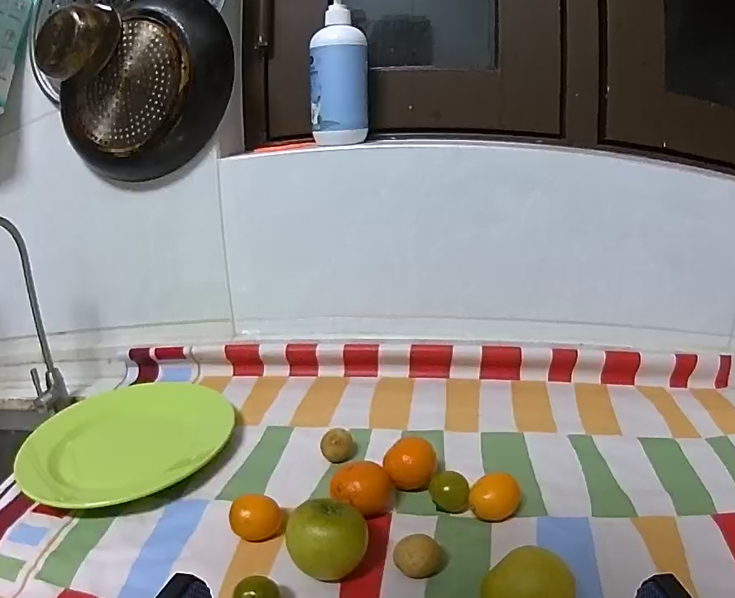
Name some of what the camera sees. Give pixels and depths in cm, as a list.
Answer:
- pump bottle (338,71): 49.4 cm
- yellow-green apple (526,593): 20.9 cm
- empty green plate (127,446): 42.7 cm
- large green apple (328,539): 25.9 cm

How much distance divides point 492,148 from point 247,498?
39.0cm

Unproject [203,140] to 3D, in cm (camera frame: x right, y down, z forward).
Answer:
(-17.7, -17.8, 51.7)

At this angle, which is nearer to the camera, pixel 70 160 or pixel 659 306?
pixel 659 306

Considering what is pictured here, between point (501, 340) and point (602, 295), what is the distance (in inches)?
4.84

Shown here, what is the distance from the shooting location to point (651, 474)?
13.68 inches

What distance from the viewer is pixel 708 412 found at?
432 millimetres

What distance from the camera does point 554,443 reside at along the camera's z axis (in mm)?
403

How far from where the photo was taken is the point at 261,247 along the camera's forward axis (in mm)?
553

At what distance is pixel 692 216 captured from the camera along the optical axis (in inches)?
18.46

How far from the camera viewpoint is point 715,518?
11.29 inches

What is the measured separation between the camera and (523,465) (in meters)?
0.376

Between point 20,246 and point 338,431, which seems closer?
point 338,431

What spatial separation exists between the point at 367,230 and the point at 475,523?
320 mm

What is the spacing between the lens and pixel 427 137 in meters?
0.561

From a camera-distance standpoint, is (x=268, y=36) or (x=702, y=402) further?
(x=268, y=36)

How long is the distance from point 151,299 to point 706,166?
68.6 centimetres

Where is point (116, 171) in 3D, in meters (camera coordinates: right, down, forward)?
(-0.286, -0.161, 0.526)
